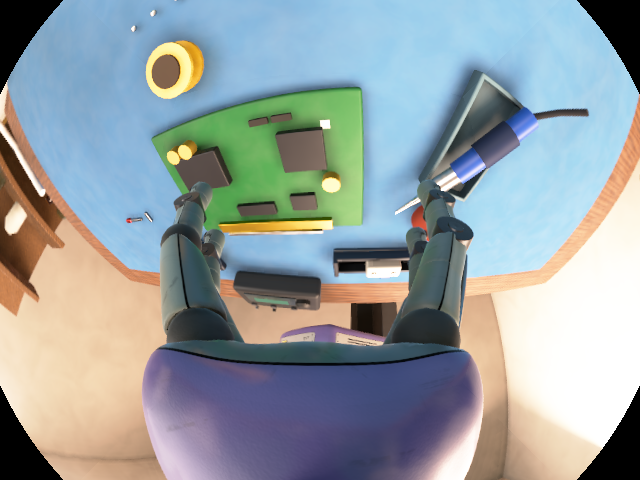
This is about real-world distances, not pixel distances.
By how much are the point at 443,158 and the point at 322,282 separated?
37.0cm

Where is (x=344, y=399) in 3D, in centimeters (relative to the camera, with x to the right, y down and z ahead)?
(0.4, 2.3, 2.5)

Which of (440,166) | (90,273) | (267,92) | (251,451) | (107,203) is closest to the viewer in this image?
(251,451)

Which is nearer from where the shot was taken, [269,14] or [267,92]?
[269,14]

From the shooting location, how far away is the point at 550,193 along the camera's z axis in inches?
8.27

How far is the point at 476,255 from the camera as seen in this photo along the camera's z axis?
1.204 feet

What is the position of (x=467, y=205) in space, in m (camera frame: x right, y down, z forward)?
(0.229, -0.054, 0.271)

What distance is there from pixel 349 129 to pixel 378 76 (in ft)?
0.216

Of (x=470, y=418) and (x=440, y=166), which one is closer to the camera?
(x=470, y=418)

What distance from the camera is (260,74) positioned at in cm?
16.3

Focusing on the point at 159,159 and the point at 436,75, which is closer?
the point at 436,75

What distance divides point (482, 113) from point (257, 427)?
11.41 inches

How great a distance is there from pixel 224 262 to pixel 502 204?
1.814 ft

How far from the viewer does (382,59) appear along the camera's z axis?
0.470 ft

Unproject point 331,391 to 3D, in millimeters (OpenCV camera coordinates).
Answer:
(2, 23, 26)

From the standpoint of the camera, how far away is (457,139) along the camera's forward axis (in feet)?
0.630

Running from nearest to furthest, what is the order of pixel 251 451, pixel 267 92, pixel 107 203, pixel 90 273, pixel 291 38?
pixel 251 451 → pixel 291 38 → pixel 267 92 → pixel 107 203 → pixel 90 273

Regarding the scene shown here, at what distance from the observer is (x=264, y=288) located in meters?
0.437

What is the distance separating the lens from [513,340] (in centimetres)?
144.1

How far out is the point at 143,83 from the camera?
0.146m

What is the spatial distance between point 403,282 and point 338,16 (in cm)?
51.7

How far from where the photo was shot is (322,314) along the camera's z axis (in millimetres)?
2285

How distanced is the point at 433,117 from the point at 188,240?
247 millimetres
